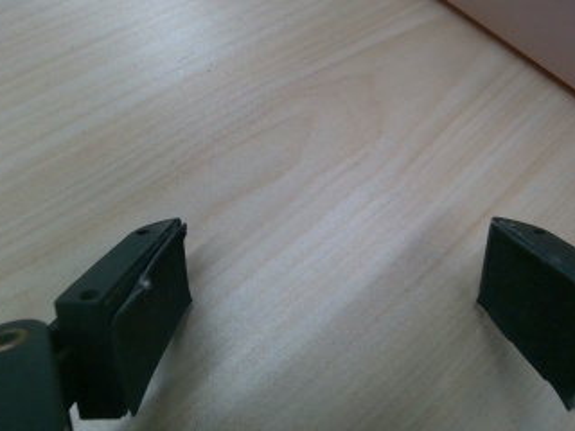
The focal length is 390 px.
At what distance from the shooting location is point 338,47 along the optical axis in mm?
147

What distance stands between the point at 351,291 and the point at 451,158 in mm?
57

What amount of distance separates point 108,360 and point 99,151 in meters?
0.082

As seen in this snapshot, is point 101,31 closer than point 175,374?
No

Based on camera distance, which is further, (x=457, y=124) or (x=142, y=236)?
(x=457, y=124)

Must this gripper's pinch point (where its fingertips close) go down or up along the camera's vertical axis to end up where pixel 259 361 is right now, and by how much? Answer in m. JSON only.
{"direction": "down", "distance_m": 0.029}

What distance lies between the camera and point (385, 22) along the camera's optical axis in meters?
0.154

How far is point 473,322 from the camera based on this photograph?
0.335ft

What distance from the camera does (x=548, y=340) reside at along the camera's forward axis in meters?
0.070

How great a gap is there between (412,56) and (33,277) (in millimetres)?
145

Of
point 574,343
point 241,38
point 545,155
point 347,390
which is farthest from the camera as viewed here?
point 241,38

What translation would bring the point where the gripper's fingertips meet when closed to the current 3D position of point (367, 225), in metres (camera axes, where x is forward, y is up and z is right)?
(0.001, 0.005, 0.011)

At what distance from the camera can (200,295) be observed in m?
0.105

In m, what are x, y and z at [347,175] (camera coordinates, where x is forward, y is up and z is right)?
(0.122, 0.013, 0.019)

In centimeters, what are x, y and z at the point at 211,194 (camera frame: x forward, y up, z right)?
(11.8, 0.6, -2.3)

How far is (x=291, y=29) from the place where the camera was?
0.151m

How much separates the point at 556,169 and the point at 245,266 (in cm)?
10.4

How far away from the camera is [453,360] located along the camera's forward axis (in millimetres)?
98

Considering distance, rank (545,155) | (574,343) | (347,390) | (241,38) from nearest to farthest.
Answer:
(574,343) → (347,390) → (545,155) → (241,38)

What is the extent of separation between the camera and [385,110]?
5.27 inches

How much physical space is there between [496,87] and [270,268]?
0.349ft

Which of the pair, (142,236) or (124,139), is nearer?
(142,236)

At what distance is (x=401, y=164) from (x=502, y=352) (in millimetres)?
61

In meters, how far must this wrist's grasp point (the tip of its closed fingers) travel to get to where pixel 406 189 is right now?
0.030

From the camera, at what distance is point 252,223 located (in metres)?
0.114

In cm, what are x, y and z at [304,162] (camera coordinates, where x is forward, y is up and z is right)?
(12.4, 1.7, 0.5)

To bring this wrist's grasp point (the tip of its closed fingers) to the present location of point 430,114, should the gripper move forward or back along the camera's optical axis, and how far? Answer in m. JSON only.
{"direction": "forward", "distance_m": 0.020}
